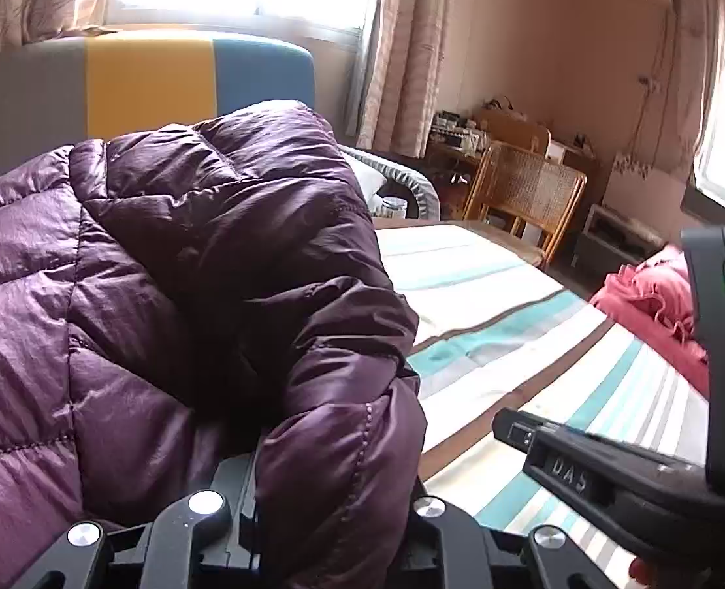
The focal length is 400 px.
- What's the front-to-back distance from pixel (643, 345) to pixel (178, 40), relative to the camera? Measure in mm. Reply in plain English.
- The depth of pixel (178, 40) exceeds that of pixel (643, 345) by 430 millimetres.
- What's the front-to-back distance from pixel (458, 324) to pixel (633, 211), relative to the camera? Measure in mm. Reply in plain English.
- The depth of pixel (633, 211) exceeds that of pixel (458, 324) by 1862 millimetres.
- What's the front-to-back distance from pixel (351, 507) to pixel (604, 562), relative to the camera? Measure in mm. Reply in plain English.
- The depth of pixel (604, 562) exceeds that of pixel (351, 507) by 95 millimetres.
